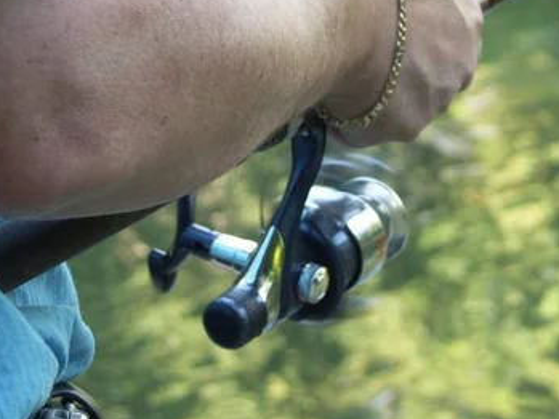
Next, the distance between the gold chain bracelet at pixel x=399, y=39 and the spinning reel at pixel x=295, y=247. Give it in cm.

14 centimetres

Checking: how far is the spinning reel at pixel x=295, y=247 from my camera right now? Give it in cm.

107 centimetres

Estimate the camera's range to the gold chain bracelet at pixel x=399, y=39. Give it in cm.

97 centimetres

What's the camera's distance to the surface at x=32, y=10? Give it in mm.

772 millimetres

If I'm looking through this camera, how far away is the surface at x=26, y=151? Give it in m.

0.78 metres

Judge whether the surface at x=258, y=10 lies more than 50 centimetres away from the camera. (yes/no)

yes

